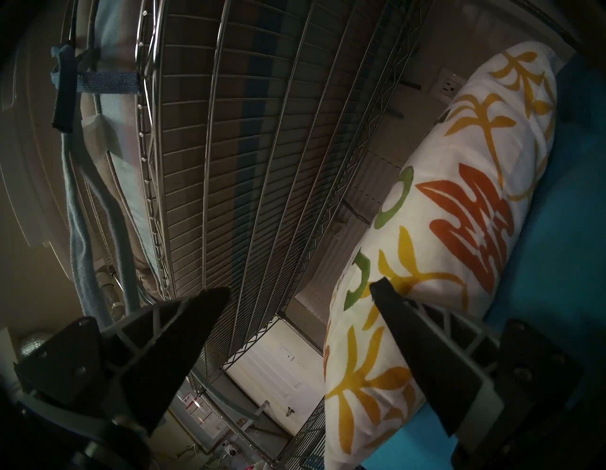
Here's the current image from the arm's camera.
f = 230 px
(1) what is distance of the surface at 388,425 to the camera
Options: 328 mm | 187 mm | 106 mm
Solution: 106 mm
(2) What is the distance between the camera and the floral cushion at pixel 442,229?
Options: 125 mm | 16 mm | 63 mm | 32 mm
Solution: 125 mm
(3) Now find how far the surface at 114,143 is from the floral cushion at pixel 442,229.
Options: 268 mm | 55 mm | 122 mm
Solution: 268 mm
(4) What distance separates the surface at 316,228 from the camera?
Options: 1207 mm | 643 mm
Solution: 643 mm
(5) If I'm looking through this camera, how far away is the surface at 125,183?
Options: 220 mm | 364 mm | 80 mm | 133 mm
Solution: 220 mm
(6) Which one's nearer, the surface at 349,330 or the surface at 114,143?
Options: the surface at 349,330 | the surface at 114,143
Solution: the surface at 349,330
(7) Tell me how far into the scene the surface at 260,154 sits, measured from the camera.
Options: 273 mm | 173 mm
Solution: 273 mm
